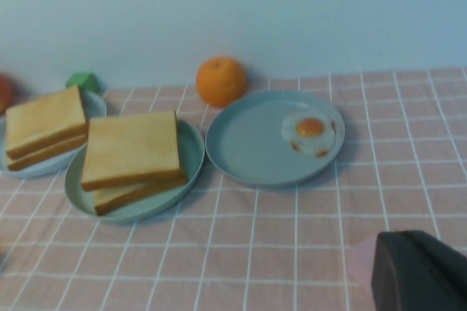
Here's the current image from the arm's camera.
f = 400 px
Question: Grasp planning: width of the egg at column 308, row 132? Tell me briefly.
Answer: Somewhere near 0.077 metres.

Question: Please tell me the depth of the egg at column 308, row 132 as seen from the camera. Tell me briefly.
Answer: I'd estimate 0.532 metres.

